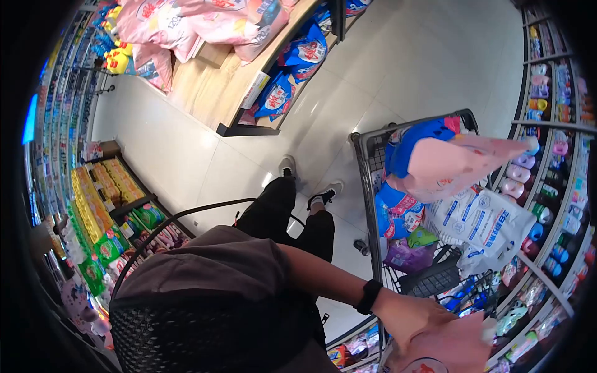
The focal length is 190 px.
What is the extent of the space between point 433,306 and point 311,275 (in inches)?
8.65

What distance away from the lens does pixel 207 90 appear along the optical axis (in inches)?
22.75

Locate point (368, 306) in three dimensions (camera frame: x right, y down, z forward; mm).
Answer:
(86, 191, 241)

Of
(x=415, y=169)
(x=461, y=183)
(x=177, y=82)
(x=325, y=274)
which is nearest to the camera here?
(x=415, y=169)

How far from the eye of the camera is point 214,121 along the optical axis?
59.9 cm

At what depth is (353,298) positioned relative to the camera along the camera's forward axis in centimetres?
25.4

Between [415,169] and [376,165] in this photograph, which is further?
[376,165]

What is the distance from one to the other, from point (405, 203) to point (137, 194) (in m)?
2.172

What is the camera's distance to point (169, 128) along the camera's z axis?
6.361 ft

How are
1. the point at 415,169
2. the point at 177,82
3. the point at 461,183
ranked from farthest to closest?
the point at 177,82
the point at 461,183
the point at 415,169

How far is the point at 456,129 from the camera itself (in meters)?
0.399

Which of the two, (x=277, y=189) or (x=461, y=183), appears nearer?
(x=461, y=183)

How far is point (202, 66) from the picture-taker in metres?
0.557

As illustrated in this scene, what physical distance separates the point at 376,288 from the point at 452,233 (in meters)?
0.423

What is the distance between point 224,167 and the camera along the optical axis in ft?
4.387

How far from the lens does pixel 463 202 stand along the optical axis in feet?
1.398

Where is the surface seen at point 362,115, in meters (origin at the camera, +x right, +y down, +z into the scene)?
(0.312, -0.425, 1.121)

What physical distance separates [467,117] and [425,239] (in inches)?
20.10

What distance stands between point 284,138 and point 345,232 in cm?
80.6

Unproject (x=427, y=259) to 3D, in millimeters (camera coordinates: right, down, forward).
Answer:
(503, 333, 676)

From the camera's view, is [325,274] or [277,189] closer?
[325,274]

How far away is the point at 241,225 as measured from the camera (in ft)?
1.755

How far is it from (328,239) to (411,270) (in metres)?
0.389
